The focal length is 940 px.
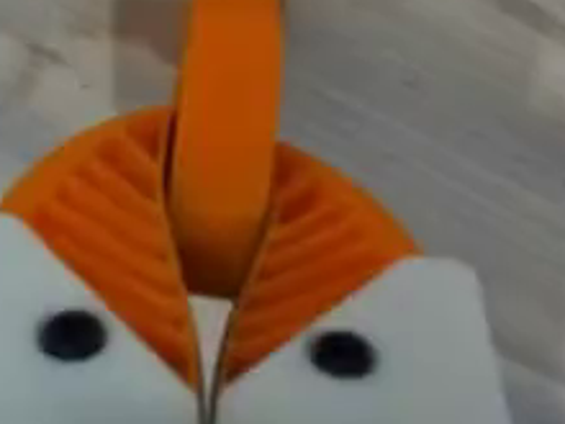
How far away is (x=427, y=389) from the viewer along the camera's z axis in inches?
5.69

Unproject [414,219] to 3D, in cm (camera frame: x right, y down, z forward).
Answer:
(3.8, 0.2, 28.0)

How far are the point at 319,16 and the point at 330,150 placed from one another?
0.133 feet

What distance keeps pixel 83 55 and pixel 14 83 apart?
2.2cm

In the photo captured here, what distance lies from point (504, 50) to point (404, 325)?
11.6cm

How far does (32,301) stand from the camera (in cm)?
15.1

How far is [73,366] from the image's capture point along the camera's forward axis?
14.1 cm

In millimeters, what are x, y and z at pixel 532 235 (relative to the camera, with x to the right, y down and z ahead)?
(71, 6, 283)

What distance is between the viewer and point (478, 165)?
0.270 metres

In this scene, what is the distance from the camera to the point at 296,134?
0.263m

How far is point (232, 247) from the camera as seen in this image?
18.7cm

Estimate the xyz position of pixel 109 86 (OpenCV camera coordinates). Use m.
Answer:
(-0.048, -0.034, 0.253)

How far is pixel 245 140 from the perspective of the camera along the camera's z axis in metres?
0.186

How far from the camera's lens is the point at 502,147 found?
267mm

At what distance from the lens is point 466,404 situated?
0.142 m
